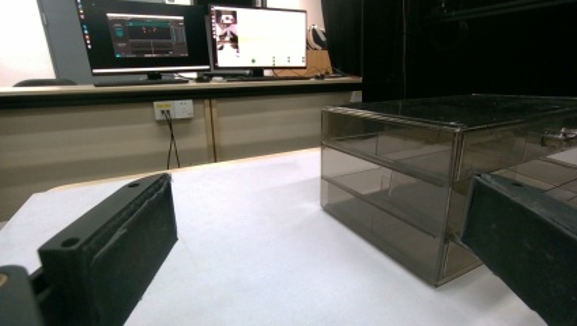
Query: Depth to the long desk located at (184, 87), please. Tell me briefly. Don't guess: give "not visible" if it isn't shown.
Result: Close to 115.9 cm.
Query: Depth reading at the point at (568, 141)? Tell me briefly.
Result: Close to 23.3 cm.
